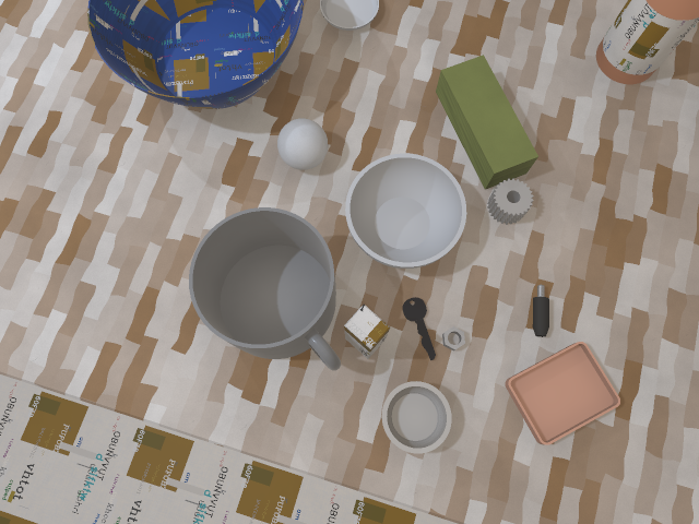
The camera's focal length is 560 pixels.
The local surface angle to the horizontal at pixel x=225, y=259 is 89°.
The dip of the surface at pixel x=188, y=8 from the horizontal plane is 59°.
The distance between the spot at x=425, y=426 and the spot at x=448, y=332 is 0.074 m.
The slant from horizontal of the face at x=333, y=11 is 0°.
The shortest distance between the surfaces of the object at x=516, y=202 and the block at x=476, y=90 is 0.005 m.
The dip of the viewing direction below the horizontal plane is 74°.
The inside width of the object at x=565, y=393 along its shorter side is 0.052 m.
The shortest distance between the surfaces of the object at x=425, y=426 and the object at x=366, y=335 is 0.031 m.
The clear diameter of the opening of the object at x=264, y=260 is 0.094 m.
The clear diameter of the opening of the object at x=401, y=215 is 0.088 m.
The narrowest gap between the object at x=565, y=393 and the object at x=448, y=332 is 0.043 m.
